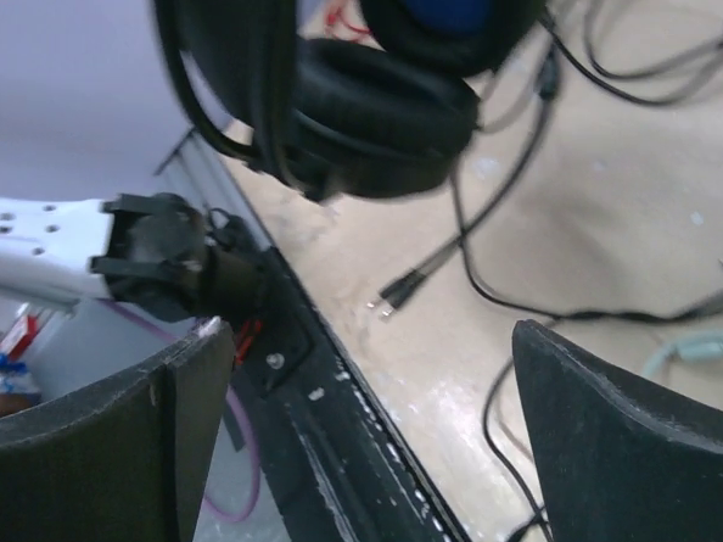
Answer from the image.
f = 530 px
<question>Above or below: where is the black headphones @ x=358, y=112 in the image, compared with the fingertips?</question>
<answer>Above</answer>
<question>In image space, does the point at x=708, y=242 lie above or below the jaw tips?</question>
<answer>Above</answer>
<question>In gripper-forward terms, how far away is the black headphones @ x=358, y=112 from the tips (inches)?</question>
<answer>About 4.6 inches</answer>
